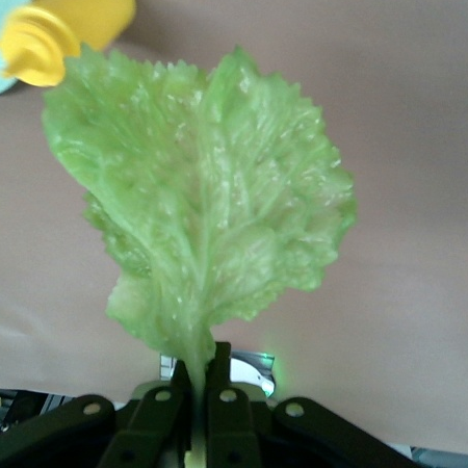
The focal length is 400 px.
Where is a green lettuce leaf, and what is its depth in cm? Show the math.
Location: (222, 198)
Edges: (93, 224), (331, 142)
Size in the image = sqrt((331 - 93)**2 + (224 - 142)**2) = 252 px
True size ~ 8.8 cm
Depth = focal length * true size / size in the image = 400 * 8.8 / 252 = 14.0 cm
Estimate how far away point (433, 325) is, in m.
0.595
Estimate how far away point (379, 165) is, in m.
0.432
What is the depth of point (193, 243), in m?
0.129
